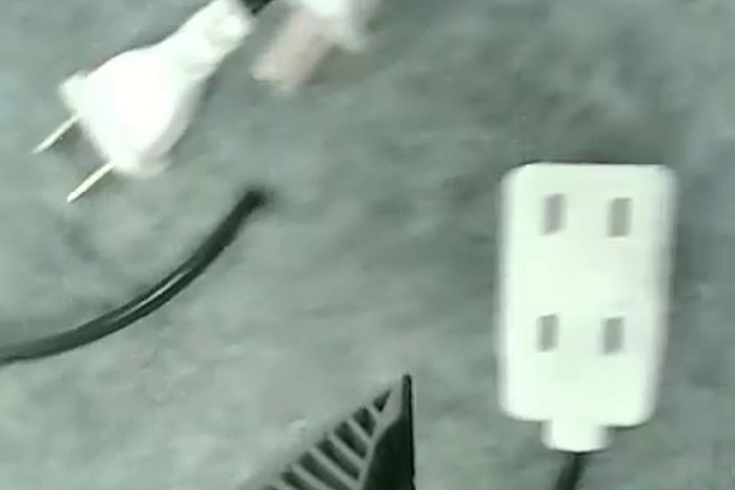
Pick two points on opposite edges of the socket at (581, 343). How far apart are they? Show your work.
Physical span ≈ 5.5 cm
Opposite edges: (577, 452), (590, 164)
Span in pixels = √((590 - 577)² + (452 - 164)²) = 288 px
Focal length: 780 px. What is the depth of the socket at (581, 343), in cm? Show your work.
Distance = focal length · physical span / span in pixels = 780 · 5.5 / 288 = 14.9 cm
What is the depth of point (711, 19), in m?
0.142
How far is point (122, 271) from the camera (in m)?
0.154
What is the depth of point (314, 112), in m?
0.147
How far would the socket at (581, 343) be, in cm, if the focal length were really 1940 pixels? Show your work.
Distance = focal length · physical span / span in pixels = 1940 · 5.5 / 288 = 37.0 cm
